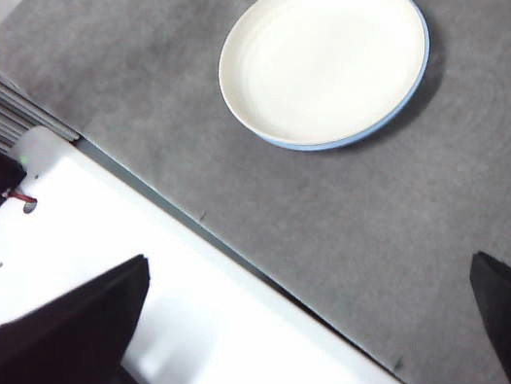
So how far away from us is the white plate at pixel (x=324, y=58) in this picture? In inches, please.

17.6 in

What's the lateral misalignment of the white plate relative to the jaws? In inches, please.

right by 0.6 in

What's the gripper-frame vertical offset between the gripper's line and the white plate? In inches, please.

up by 0.3 in

